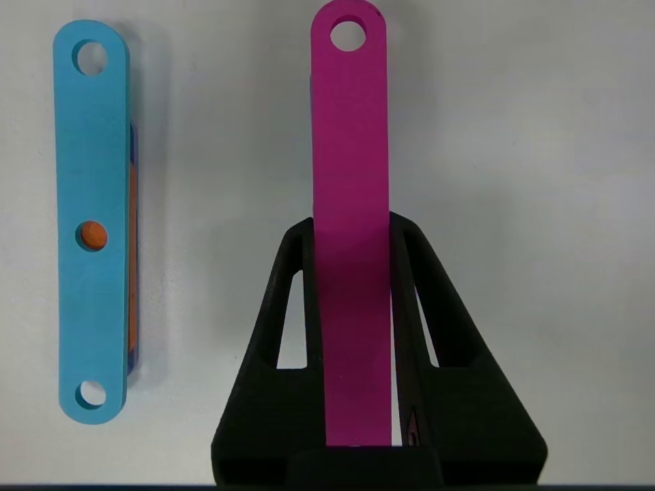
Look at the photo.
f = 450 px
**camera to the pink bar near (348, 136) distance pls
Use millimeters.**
121 millimetres

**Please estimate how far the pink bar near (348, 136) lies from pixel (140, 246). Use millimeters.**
76 millimetres

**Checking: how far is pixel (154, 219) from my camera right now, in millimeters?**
142 millimetres

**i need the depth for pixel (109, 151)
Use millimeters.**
126 millimetres

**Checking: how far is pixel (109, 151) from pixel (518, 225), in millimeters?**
130 millimetres

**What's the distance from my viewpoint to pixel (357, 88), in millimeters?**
120 millimetres

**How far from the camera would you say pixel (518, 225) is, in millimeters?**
149 millimetres

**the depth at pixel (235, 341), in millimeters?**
150 millimetres

